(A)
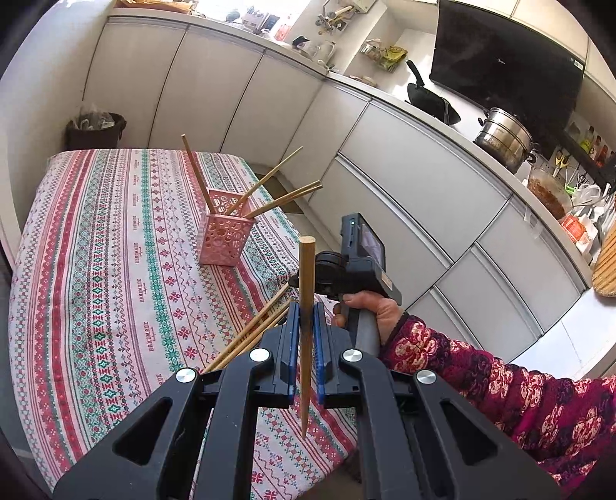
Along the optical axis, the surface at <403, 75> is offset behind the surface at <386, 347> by 983 mm.
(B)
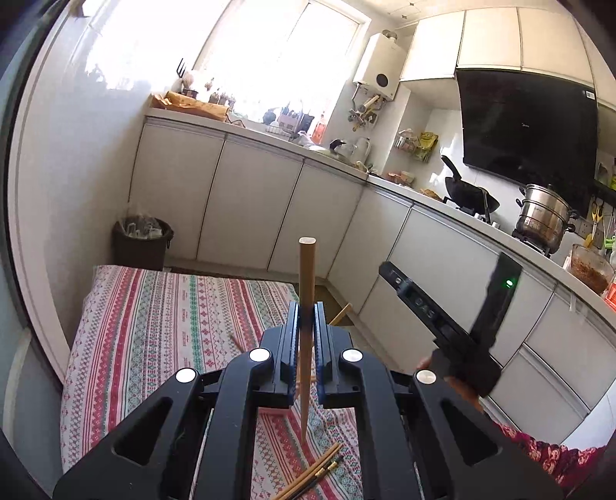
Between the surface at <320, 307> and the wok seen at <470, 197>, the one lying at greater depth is the wok seen at <470, 197>.
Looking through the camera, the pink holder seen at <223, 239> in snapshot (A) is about 339 mm away.
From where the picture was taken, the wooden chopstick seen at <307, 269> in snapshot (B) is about 103 mm away.
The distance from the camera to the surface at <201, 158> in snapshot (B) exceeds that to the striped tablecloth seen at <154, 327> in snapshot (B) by 522 mm.
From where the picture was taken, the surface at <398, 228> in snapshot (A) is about 877 mm away.
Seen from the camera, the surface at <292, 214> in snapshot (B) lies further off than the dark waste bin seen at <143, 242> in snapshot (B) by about 498 mm.
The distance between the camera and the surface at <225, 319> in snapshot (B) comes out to 532 mm.
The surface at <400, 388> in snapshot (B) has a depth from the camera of 65 mm.
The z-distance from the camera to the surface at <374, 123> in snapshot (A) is 905 mm.
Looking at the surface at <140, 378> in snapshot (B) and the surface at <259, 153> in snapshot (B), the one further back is the surface at <259, 153> in snapshot (B).
